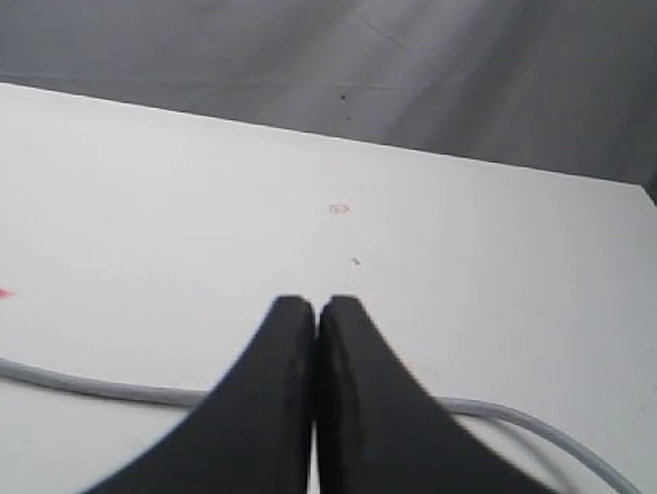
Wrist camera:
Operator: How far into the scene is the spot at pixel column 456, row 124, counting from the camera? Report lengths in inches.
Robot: approximately 42.7 in
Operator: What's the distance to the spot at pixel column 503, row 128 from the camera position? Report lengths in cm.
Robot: approximately 108.9 cm
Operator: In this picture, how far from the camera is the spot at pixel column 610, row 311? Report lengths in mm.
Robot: approximately 525 mm
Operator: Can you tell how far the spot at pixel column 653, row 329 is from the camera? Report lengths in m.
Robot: approximately 0.516 m
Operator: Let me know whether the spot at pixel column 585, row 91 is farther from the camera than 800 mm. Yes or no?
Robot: yes
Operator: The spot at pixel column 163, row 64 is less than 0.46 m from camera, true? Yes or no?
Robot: no
